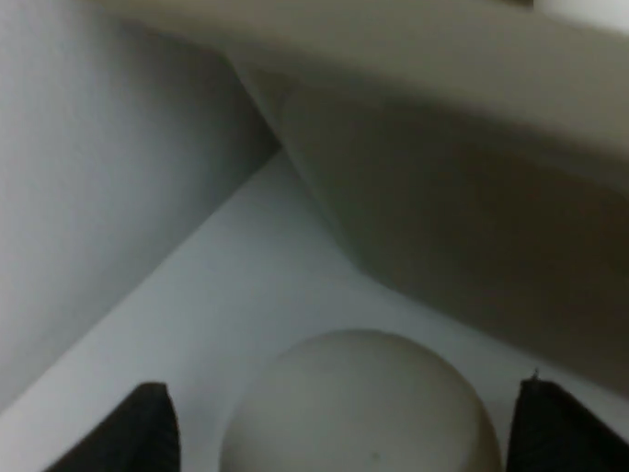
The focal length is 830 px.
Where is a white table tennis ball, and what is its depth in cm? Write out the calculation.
Location: (362, 468)
Endpoints: (223, 443), (497, 443)
Span in pixels = 497 - 223 = 274 px
Real span ≈ 3.9 cm
Distance = focal length · real span / span in pixels = 830 · 3.9 / 274 = 11.8 cm
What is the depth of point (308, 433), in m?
0.11
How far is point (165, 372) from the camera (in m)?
0.17
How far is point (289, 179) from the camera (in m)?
0.20
